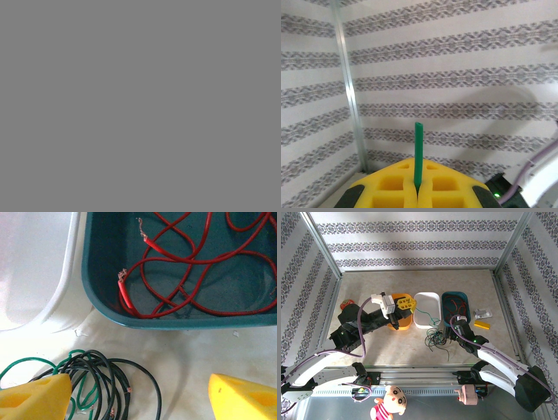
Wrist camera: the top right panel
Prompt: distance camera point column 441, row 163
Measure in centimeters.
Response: 80.8 cm

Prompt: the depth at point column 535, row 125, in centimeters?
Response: 61.9 cm

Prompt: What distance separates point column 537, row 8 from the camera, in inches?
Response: 21.1 in

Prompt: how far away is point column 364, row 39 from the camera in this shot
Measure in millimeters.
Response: 795 mm

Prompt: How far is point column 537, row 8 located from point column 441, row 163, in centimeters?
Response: 69.4 cm

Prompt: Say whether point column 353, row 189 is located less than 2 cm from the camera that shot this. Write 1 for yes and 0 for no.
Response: 0

